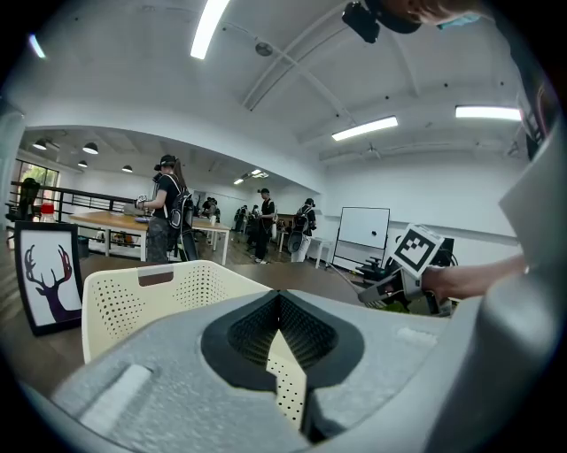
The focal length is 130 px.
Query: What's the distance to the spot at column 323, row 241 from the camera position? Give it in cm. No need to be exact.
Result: 339
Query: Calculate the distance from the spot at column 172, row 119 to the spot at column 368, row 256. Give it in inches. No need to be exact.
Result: 197
